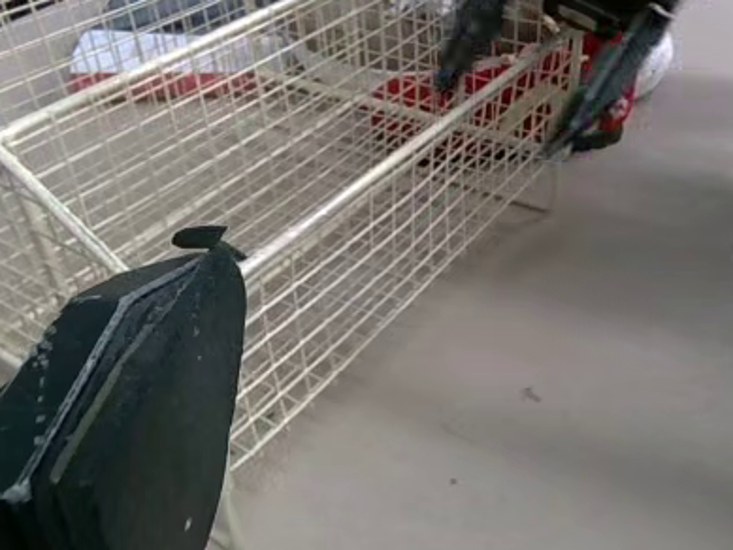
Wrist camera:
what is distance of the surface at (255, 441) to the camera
283 millimeters.
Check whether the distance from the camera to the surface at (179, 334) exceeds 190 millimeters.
No
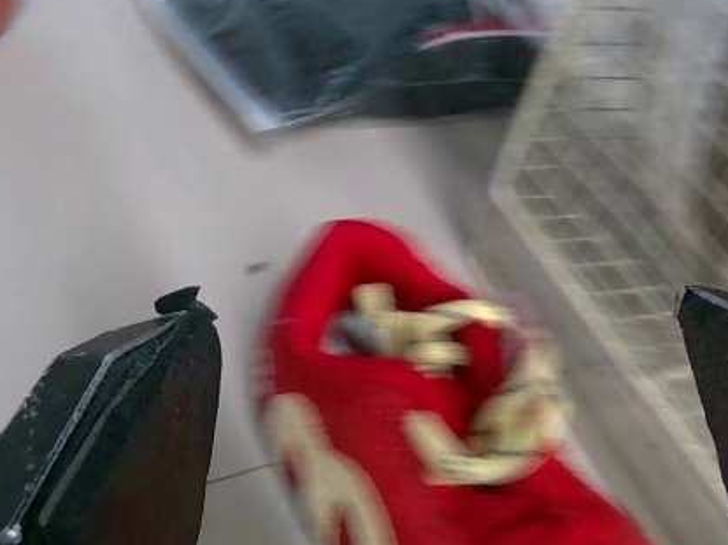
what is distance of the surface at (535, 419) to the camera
174 millimeters.
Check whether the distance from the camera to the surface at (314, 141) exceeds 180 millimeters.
Yes
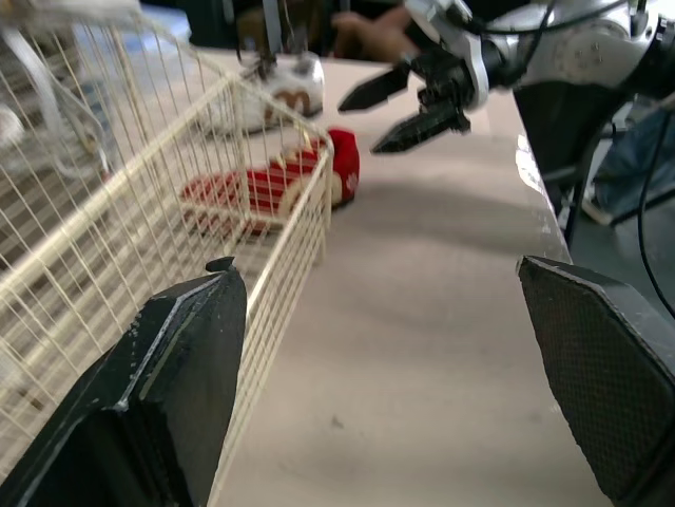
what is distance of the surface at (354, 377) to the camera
263 millimeters.
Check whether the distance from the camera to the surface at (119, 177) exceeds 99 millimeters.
Yes
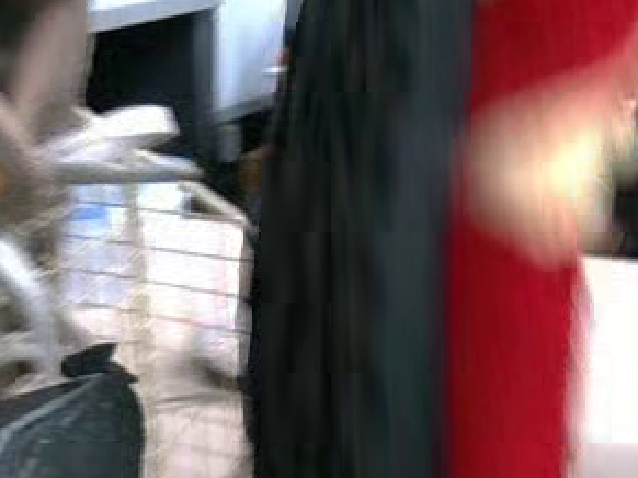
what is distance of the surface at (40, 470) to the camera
70 millimeters.
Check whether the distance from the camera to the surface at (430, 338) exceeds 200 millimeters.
No
